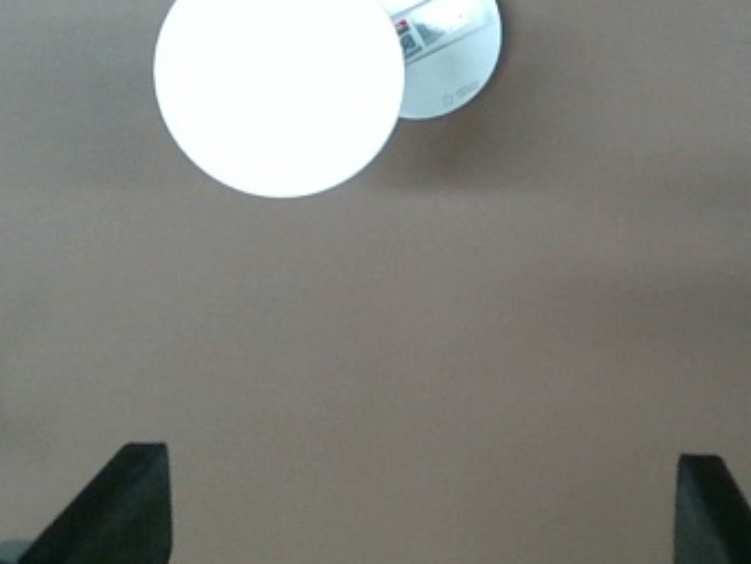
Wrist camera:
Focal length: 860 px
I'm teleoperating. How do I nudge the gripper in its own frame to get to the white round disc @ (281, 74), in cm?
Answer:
8.4 cm left, then 9.0 cm up, then 25.5 cm forward
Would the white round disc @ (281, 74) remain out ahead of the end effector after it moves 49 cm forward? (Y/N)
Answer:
N
